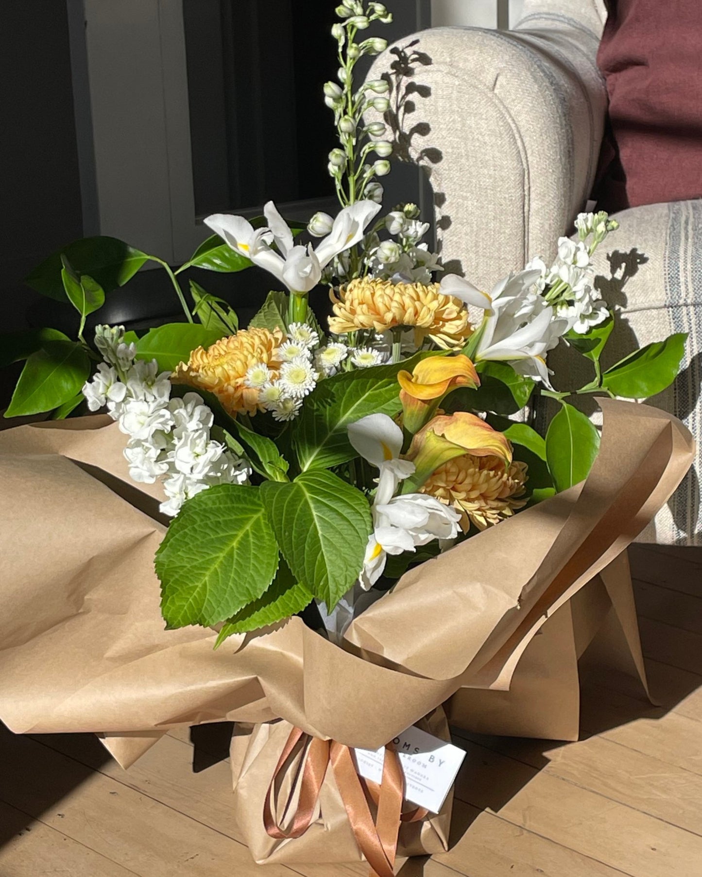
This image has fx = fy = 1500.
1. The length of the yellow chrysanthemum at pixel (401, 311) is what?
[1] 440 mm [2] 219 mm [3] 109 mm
[3]
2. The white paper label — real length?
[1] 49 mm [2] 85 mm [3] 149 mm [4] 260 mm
[2]
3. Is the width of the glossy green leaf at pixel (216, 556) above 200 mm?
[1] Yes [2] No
[2]
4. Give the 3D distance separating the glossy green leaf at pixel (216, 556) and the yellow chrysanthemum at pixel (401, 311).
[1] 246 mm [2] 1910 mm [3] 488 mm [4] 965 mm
[1]
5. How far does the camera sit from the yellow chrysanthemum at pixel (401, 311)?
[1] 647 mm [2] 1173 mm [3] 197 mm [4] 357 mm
[2]
